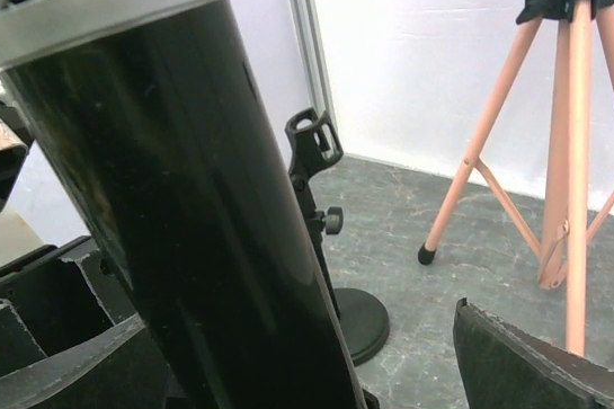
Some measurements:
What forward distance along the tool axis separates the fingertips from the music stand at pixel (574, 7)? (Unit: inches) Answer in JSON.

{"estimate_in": 9.9}

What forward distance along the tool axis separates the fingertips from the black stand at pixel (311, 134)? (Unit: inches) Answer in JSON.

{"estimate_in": 10.1}

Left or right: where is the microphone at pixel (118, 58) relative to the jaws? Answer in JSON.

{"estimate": "left"}

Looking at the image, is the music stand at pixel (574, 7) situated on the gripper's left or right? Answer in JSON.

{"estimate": "right"}

